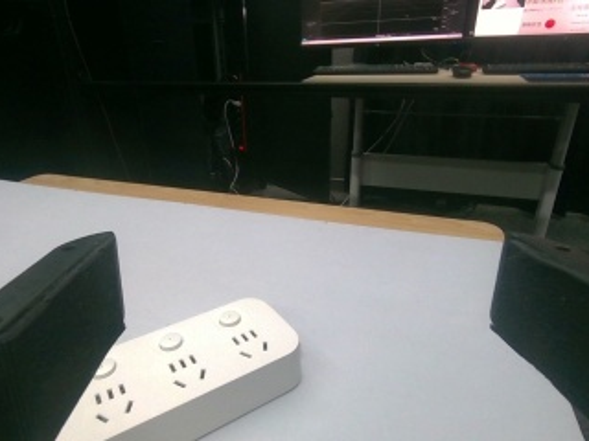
Give me the depth of the spot at pixel (219,68).
a: 201 centimetres
b: 288 centimetres
a: 201 centimetres
Give me the depth of the spot at pixel (308,74).
a: 82 centimetres
b: 204 centimetres
c: 130 centimetres
d: 322 centimetres
b: 204 centimetres
Give me the depth of the spot at pixel (197,293).
a: 136 centimetres
b: 266 centimetres
c: 36 centimetres
d: 70 centimetres
c: 36 centimetres
